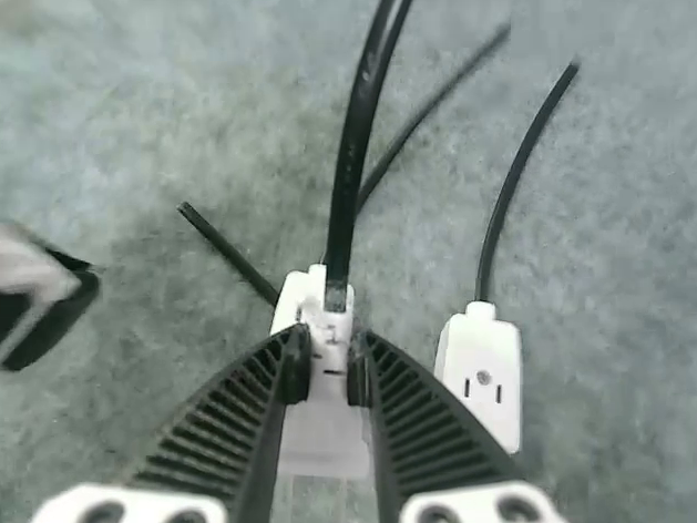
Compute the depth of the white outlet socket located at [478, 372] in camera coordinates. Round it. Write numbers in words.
seven inches
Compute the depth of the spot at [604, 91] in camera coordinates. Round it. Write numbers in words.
ten inches
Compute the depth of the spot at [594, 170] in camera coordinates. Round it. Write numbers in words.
nine inches
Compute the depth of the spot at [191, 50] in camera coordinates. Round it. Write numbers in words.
ten inches
